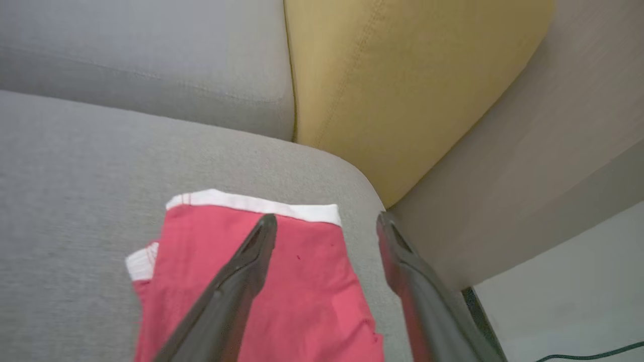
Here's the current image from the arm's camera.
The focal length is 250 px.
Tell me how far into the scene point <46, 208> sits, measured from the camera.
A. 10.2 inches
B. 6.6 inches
B.

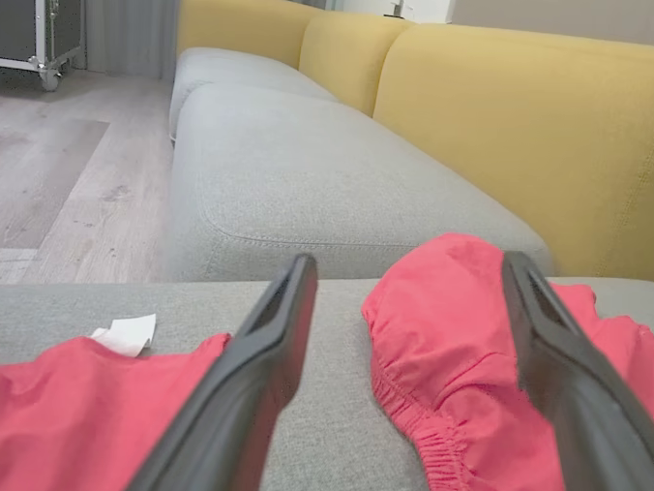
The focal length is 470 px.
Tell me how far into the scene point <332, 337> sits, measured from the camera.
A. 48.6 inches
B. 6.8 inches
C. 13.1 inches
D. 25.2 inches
C.

